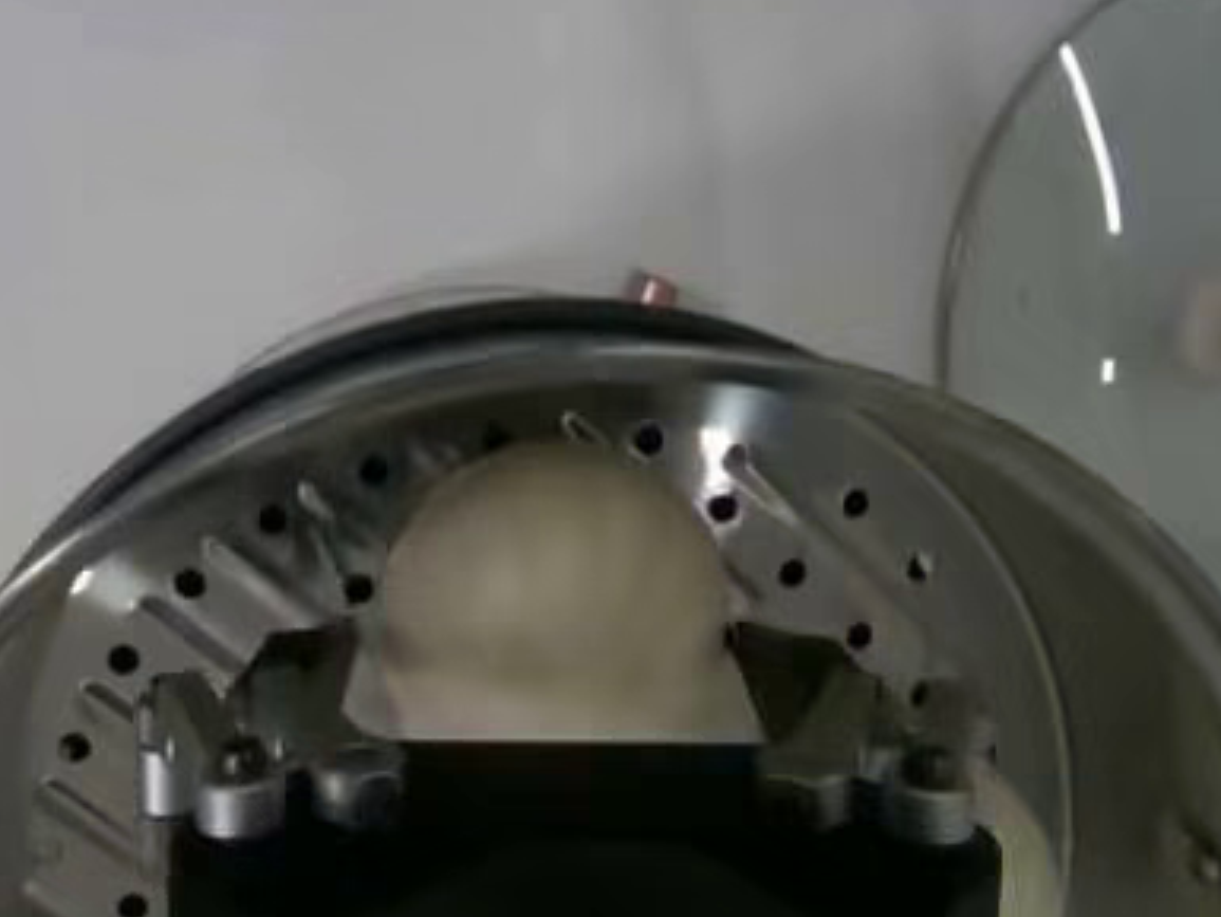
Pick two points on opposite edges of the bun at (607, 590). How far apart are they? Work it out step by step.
Actual size ≈ 8.2 cm
Opposite edges: (378, 590), (737, 590)
Apparent size = 737 − 378 = 359 px
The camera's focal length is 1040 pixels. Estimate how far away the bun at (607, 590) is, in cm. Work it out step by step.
Distance from the camera = focal length × actual size / apparent size = 1040 × 8.2 / 359 = 23.8 cm
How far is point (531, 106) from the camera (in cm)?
36.7
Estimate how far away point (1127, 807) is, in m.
0.247
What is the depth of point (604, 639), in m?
0.225
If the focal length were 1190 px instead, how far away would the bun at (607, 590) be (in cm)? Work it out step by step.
Distance from the camera = focal length × actual size / apparent size = 1190 × 8.2 / 359 = 27.2 cm
